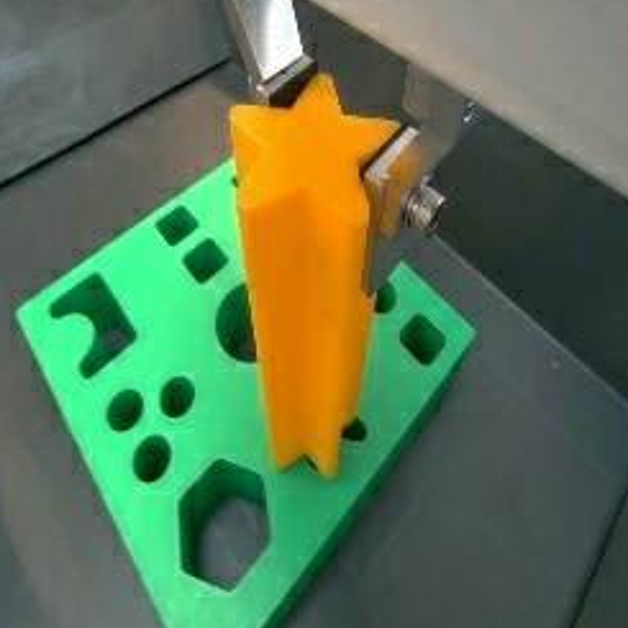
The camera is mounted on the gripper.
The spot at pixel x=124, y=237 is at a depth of 31.2 cm.
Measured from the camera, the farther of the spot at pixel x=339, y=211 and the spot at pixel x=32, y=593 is the spot at pixel x=32, y=593.
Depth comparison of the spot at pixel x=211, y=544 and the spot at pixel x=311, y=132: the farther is the spot at pixel x=211, y=544.
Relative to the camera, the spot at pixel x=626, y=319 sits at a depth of 29.8 cm.
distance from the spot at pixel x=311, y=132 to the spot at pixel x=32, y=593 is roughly 27.2 cm
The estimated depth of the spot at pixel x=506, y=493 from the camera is 28.4 cm.
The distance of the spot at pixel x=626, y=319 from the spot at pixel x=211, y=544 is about 32.2 cm.
